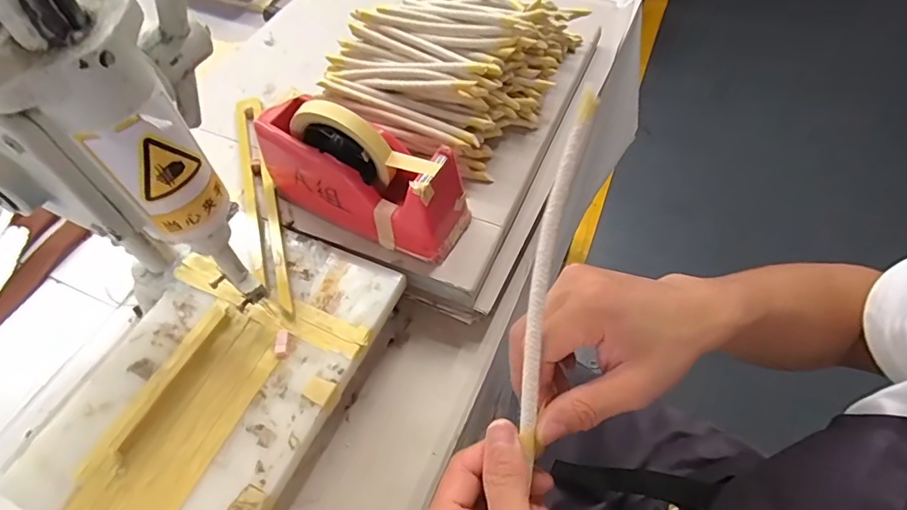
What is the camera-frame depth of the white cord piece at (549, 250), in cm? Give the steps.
Edges: (585, 89), (522, 444)
Real size across the view ≈ 19.6 cm
Size in the image = sqrt((585 - 522)^2 + (444 - 89)^2) = 361 px
Focal length ≈ 500 px
Depth = focal length * real size / size in the image = 500 * 19.6 / 361 = 27.1 cm
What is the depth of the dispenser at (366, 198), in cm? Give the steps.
Edges: (254, 130), (471, 216)
Real size across the view ≈ 21.9 cm
Size in the image = sqrt((471 - 254)^2 + (216 - 130)^2) = 233 px
Depth = focal length * real size / size in the image = 500 * 21.9 / 233 = 47.0 cm
